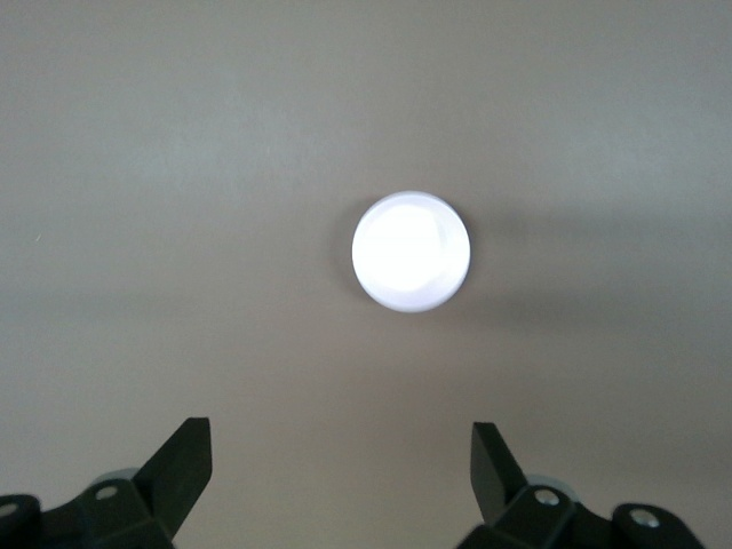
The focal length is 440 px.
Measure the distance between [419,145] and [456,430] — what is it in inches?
13.12

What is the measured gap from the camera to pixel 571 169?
46.6cm

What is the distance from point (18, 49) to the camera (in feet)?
1.526

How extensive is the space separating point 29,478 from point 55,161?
0.408 m

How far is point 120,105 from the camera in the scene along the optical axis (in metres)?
0.472

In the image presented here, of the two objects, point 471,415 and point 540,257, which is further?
point 471,415

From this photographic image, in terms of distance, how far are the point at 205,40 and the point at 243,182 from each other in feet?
0.484

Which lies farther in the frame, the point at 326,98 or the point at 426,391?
the point at 426,391

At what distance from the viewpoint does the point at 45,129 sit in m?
0.481

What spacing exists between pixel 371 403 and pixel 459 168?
28.8 centimetres

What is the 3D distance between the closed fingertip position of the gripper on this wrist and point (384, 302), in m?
0.320

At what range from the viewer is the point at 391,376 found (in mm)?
522

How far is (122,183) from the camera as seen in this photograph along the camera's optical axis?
48.9 centimetres

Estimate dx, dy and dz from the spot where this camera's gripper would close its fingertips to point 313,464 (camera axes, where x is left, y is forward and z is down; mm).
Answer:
(59, 385, 169)

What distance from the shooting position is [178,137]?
18.76 inches

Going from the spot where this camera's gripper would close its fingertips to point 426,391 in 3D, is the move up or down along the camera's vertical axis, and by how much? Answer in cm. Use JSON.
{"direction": "down", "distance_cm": 7.0}

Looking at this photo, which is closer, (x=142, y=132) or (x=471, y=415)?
(x=142, y=132)

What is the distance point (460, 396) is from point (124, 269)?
1.373 ft

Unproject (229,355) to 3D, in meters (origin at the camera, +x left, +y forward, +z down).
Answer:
(0.166, 0.525, 0.090)

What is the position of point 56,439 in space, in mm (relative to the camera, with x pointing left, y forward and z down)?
(397, 558, 204)

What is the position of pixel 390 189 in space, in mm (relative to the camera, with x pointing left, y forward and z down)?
(-23, 480, -97)

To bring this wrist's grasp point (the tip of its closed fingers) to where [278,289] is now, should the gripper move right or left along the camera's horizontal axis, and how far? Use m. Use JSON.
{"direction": "left", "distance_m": 0.094}

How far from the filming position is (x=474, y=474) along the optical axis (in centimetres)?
15.0

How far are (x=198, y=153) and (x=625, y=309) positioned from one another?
0.501 m

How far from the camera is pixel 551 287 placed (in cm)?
49.1
